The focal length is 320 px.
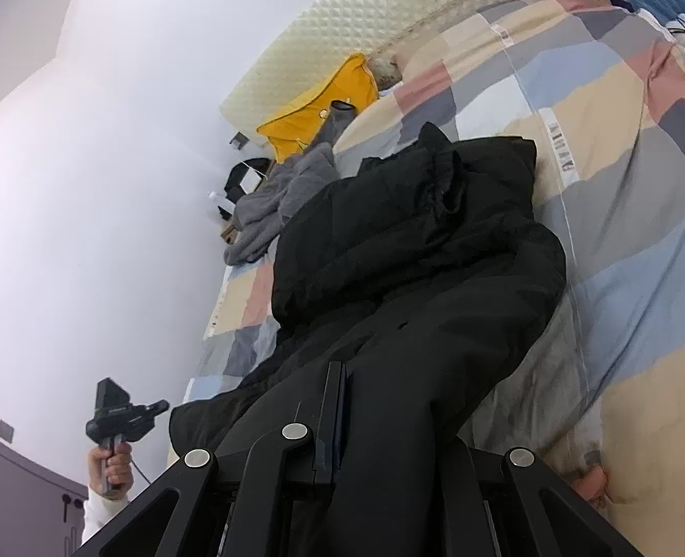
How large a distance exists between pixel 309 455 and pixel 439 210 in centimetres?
29.6

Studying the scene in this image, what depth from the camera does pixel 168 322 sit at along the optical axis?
1401 mm

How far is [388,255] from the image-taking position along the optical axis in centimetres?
36.7

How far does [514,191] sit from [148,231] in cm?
168.2

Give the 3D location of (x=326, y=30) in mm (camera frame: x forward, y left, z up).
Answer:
(982, 77, 1006)

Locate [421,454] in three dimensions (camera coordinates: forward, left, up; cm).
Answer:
(6.9, -2.0, -4.5)

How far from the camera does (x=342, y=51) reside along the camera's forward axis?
1047 millimetres

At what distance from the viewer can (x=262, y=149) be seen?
168.4cm

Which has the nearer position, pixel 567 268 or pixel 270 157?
pixel 567 268

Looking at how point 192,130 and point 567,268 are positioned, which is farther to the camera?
point 192,130

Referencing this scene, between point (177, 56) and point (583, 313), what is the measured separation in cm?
190.5

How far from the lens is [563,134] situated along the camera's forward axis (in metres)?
0.377

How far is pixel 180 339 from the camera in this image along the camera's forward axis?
141.8cm

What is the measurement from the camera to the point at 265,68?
1.167 m

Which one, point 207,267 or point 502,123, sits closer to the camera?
point 502,123

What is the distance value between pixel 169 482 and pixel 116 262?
163.3cm

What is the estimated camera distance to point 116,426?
397 millimetres

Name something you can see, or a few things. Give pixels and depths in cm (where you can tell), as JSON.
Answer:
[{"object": "quilted headboard", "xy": [356, 39], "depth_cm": 99.3}, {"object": "long black puffer coat", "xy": [407, 265], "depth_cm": 36.0}, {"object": "grey fleece garment", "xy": [279, 199]}, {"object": "checked quilt", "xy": [637, 203]}]
